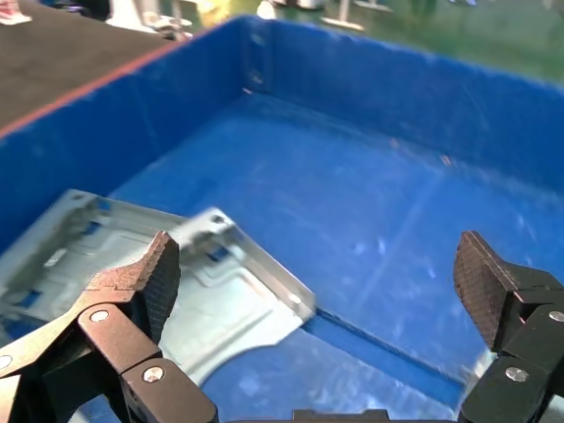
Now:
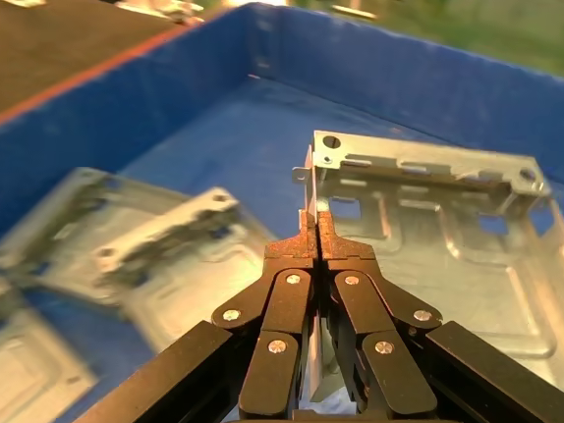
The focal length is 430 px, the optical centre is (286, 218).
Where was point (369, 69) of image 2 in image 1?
[366, 82]
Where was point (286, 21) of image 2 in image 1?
[278, 34]
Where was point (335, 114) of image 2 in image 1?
[332, 128]
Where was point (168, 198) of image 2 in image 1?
[162, 220]
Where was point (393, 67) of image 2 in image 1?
[390, 79]
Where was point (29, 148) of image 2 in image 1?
[16, 172]
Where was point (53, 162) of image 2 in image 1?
[41, 185]
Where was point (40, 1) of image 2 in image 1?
[27, 19]
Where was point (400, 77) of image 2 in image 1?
[397, 89]
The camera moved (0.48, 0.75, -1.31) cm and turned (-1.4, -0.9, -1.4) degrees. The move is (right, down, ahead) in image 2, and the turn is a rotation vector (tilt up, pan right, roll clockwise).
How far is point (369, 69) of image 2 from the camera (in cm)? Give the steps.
In image 1: (366, 82)
Lens distortion: small
Corrected for the turn = (366, 82) rotated by (1.4, 0.9, 1.4) degrees = (377, 72)
Parallax in x = 377 - 369 = 8 px, too small to triangulate
Estimated depth ~ 44.1 cm
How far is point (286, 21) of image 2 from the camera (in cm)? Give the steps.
In image 1: (278, 34)
Lens distortion: small
Corrected for the turn = (278, 34) rotated by (1.4, 0.9, 1.4) degrees = (289, 21)
Parallax in x = 289 - 286 = 3 px, too small to triangulate
Estimated depth ~ 46.5 cm
